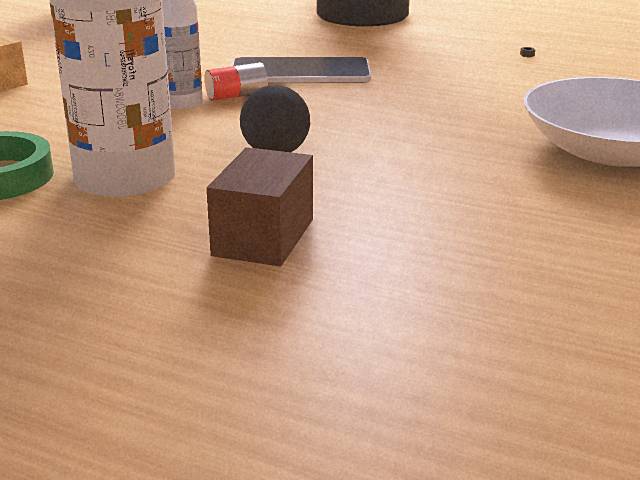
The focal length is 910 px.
estimated 3D distance, the ball located at (275, 119) to the battery located at (235, 81) ... 7.3 inches
depth to the block located at (260, 206) ... 25.3 inches
distance from camera to the surface at (146, 184) ... 30.3 inches
